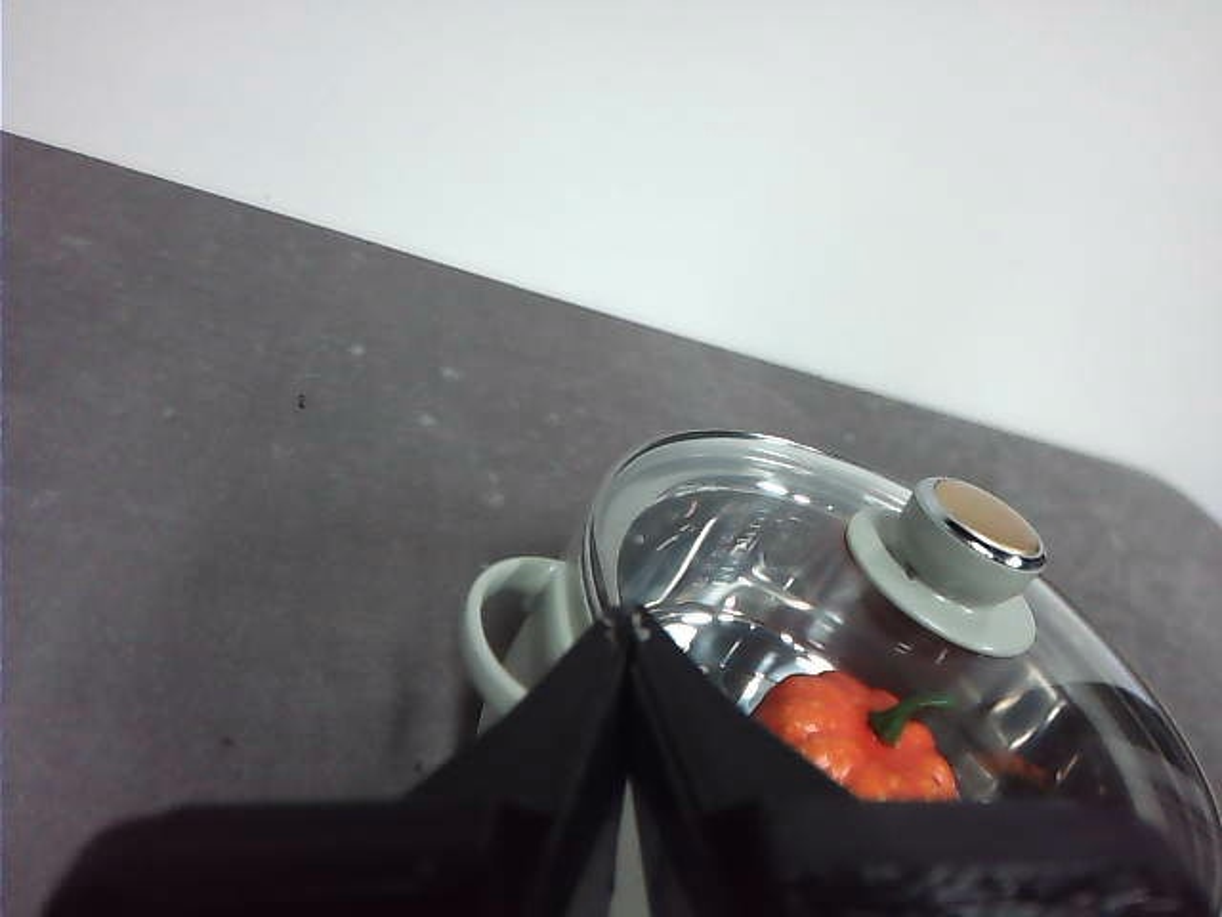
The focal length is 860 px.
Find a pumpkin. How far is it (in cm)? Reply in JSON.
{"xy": [854, 734], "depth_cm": 31.6}
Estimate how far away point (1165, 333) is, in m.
0.985
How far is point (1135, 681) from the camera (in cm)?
35.4
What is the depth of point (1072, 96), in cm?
79.2
